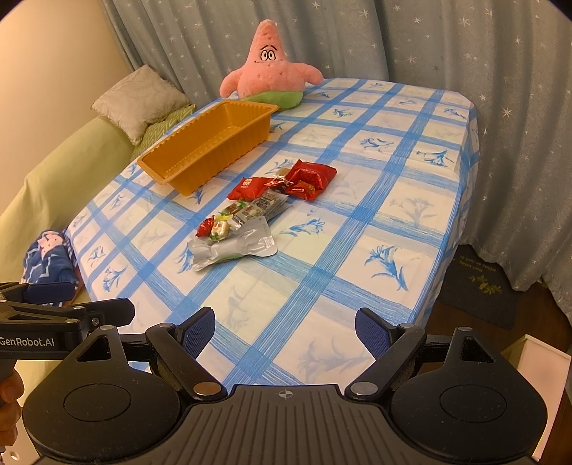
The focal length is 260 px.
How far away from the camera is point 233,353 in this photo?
25.6cm

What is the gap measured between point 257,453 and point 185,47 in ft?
5.02

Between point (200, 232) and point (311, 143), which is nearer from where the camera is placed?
point (200, 232)

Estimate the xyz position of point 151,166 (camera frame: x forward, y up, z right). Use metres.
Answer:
(0.536, 0.186, -0.306)

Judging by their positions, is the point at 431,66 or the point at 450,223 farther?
the point at 431,66

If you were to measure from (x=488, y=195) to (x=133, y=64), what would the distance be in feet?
6.54

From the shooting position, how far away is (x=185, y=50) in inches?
40.41

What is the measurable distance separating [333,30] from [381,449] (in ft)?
3.17

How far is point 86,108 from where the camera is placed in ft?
3.79

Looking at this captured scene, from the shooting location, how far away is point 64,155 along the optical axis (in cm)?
101.3

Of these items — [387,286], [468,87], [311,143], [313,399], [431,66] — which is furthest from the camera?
[431,66]

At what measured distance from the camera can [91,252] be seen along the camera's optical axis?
0.45 m

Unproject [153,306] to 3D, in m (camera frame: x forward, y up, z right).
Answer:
(0.323, -0.079, -0.178)

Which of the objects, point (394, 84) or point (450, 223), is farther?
point (394, 84)

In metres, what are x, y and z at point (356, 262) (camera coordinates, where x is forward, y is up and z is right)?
(0.290, -0.016, 0.079)

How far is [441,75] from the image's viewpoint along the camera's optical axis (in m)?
0.56

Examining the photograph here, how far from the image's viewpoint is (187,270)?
1.145ft

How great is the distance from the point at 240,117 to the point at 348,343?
1.795 feet

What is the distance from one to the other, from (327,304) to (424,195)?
20.4 cm

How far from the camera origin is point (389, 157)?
395 millimetres

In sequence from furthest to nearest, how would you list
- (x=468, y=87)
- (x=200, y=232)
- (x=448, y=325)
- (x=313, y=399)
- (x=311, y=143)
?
(x=448, y=325), (x=468, y=87), (x=311, y=143), (x=200, y=232), (x=313, y=399)

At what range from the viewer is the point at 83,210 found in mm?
599

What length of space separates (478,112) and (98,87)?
1.96m
